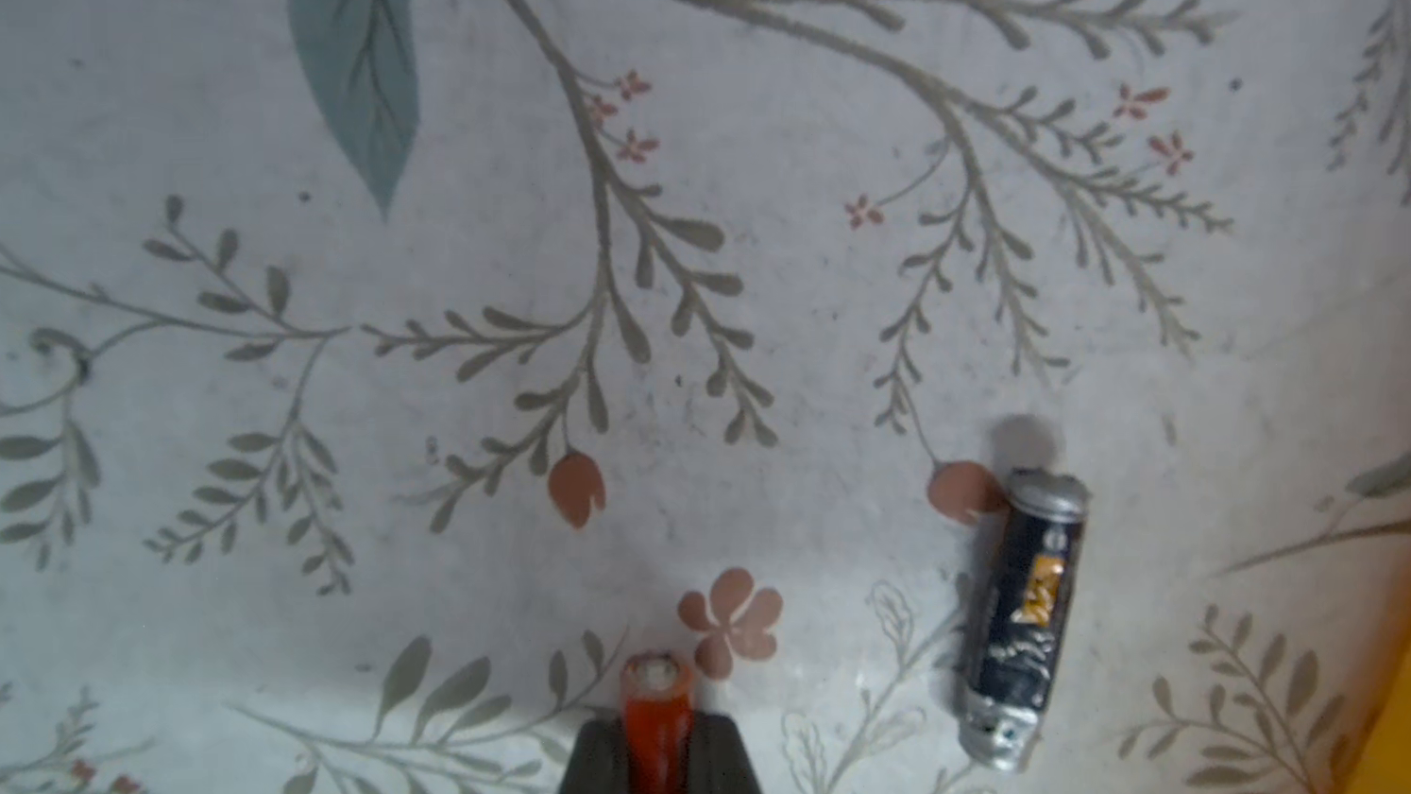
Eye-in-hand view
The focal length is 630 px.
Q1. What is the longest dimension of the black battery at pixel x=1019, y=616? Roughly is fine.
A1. 0.04 m

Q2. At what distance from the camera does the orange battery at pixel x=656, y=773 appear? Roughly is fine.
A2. 0.09 m

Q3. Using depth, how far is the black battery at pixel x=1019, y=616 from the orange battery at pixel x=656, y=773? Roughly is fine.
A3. 0.06 m

